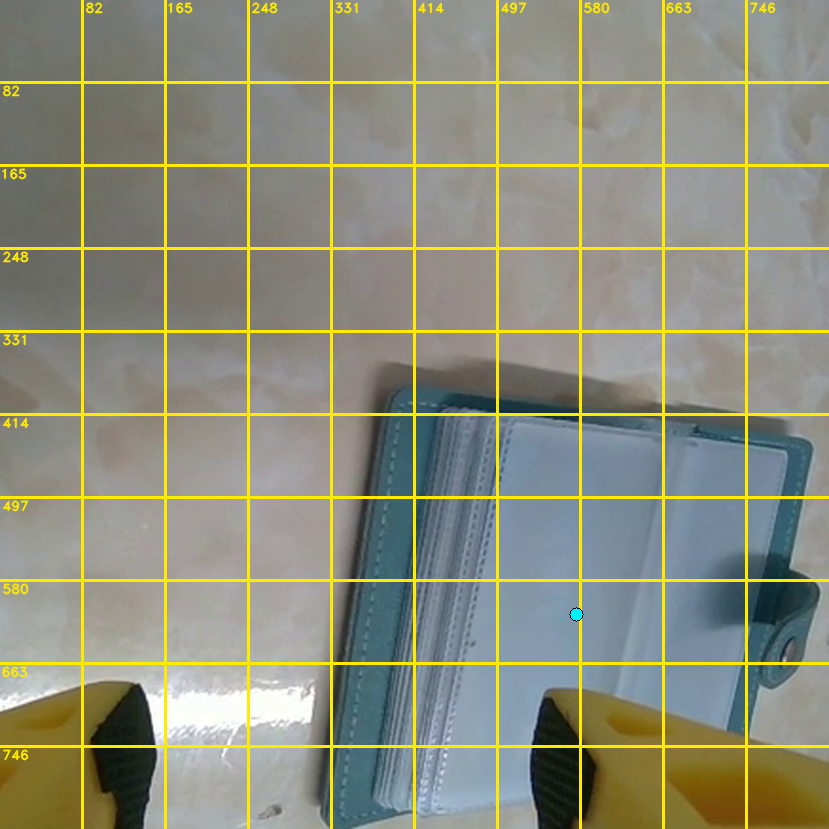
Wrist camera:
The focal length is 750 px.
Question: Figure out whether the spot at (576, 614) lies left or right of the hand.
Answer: right

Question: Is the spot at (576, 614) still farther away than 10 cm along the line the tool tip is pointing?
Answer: no

